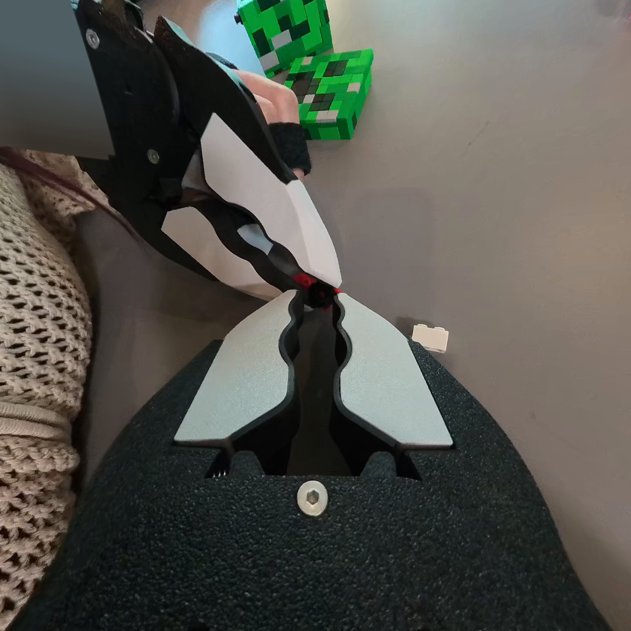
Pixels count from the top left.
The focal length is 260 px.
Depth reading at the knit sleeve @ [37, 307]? 16.7cm
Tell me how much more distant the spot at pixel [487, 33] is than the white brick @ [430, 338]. 5.7cm
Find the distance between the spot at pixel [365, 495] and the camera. 5.0cm
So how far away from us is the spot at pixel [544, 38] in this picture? 17.1cm
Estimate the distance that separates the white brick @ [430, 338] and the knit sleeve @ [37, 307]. 23.5cm
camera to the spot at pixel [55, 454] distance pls 15.7cm
